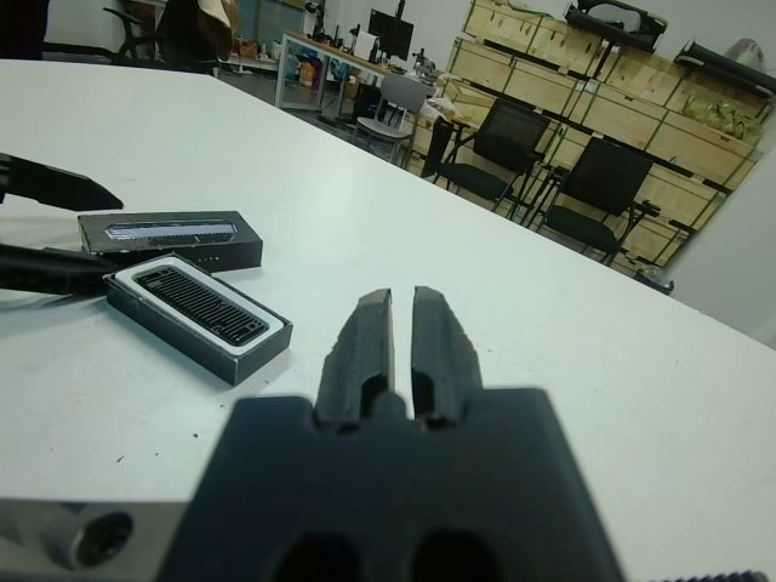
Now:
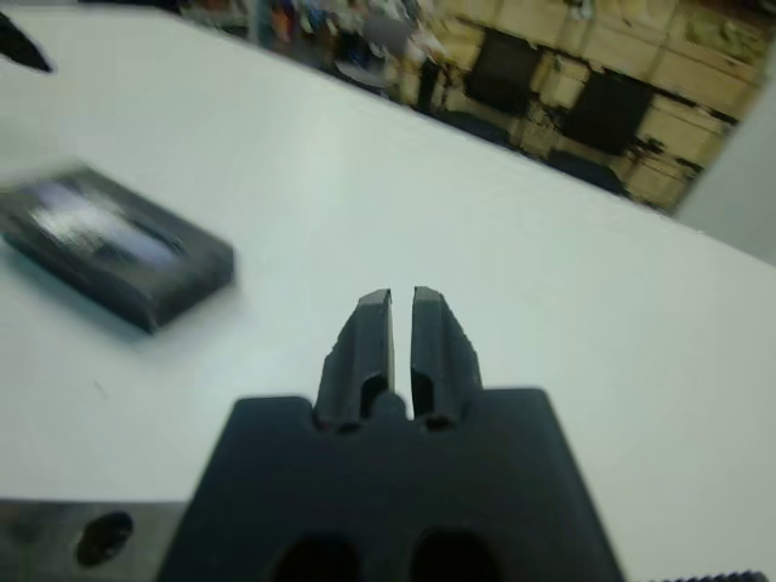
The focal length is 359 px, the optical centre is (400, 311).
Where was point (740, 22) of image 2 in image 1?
[735, 102]
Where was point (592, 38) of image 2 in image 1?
[595, 108]
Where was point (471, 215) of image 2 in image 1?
[480, 277]
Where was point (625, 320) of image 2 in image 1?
[616, 386]
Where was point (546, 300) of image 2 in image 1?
[546, 363]
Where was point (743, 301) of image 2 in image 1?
[727, 372]
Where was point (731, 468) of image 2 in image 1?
[706, 531]
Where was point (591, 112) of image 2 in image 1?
[591, 175]
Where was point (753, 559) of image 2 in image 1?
out of view
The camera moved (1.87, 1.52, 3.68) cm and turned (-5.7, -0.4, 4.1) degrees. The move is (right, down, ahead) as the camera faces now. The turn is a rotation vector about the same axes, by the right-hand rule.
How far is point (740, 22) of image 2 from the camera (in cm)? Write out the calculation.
In image 1: (735, 102)
Lens distortion: too large to triangulate
Estimated depth ≈ 182.1 cm
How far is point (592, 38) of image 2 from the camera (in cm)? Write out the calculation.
In image 1: (595, 108)
Lens distortion: small
With the camera's turn undone = (595, 108) rotated by (5.7, 0.4, -4.1) degrees = (594, 42)
Shift in y = 42 - 38 = 4 px, too small to triangulate
Estimated depth ≈ 218.5 cm
